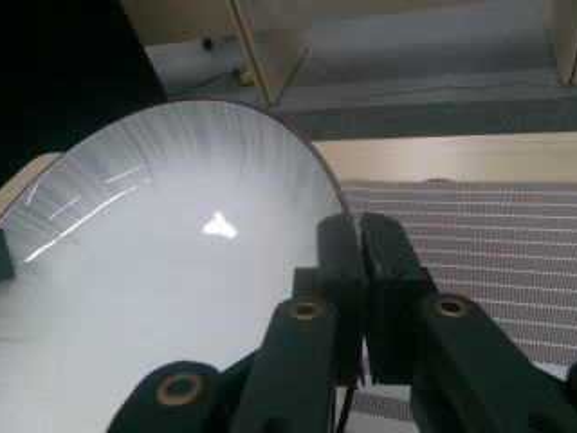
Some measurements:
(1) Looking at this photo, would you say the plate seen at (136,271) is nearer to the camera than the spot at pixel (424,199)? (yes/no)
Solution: yes
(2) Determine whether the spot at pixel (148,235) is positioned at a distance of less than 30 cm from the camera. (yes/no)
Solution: yes
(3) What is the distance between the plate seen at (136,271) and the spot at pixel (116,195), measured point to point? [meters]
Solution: 0.037 m
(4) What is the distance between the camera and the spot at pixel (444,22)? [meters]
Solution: 1.826 m
